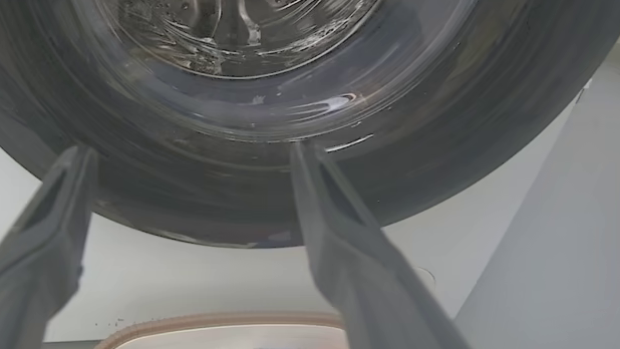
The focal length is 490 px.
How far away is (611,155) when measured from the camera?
1.179 m

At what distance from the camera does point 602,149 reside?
118.7 cm

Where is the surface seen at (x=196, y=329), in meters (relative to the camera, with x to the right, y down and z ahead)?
(-0.111, 0.150, 0.478)

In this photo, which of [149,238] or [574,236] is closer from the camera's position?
[149,238]

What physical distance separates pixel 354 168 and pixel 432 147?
0.063 metres

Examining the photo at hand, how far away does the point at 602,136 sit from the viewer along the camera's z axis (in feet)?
4.066

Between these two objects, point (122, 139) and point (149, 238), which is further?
point (149, 238)

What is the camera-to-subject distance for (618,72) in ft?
5.092

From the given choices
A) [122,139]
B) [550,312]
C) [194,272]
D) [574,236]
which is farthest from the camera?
[574,236]

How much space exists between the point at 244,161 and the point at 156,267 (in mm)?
176

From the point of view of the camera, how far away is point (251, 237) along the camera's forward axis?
1.428ft

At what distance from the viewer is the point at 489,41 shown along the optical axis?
383 mm

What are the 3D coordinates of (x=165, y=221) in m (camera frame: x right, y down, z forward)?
(-0.122, 0.040, 0.407)

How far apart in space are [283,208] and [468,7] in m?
0.212

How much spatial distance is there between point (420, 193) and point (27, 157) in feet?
1.040

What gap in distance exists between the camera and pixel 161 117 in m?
0.384

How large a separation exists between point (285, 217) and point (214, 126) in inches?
3.86

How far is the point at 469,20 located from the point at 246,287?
0.350 metres

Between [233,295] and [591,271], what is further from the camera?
[591,271]

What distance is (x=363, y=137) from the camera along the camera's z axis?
41.7 cm

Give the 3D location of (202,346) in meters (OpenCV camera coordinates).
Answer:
(-0.107, 0.170, 0.491)

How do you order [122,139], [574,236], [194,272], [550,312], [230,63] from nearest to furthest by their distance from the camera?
[122,139] < [230,63] < [194,272] < [550,312] < [574,236]

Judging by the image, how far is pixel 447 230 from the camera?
57.1 cm
